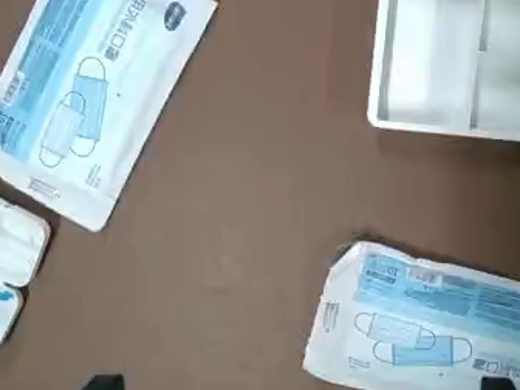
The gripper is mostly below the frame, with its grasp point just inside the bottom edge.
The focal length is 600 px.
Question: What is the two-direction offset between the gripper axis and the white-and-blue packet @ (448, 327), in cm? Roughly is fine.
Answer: right 10, down 13

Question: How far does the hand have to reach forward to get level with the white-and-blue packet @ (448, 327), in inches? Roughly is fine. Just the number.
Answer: 16

